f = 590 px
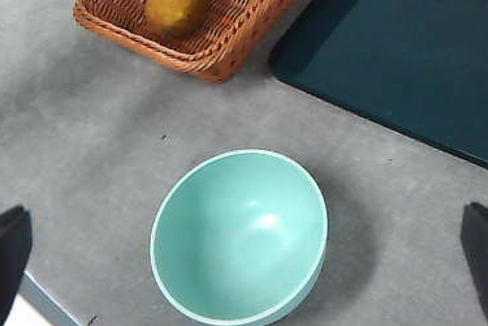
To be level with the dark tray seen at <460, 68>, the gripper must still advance 13.2 inches.
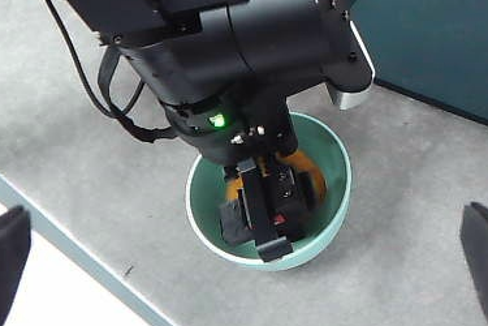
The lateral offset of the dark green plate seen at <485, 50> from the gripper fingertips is 7.8 inches to the right.
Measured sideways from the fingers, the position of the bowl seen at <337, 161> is 2.5 inches to the right.
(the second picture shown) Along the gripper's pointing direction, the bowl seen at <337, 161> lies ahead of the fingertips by 10.4 inches.
